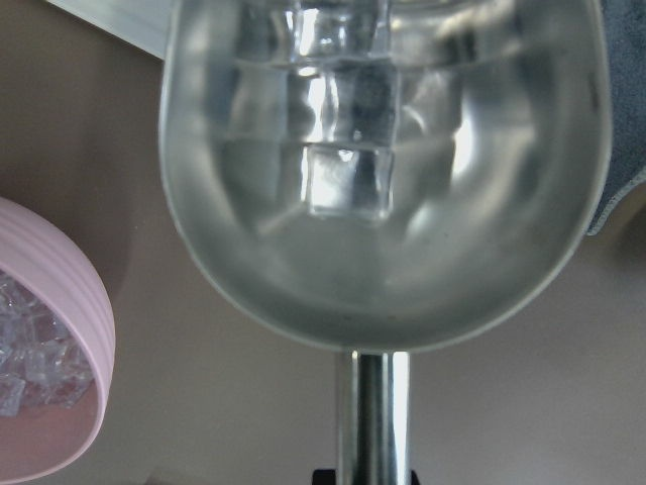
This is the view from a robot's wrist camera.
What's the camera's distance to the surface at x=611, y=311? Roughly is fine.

358 mm

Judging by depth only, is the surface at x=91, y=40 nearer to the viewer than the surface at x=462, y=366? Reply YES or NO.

YES

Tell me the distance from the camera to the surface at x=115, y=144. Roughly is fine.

286 mm

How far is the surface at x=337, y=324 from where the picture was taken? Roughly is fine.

212 mm

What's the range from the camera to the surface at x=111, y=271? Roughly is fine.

332 mm

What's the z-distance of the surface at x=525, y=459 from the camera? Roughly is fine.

445 mm

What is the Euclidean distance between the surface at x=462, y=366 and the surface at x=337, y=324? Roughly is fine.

212 mm

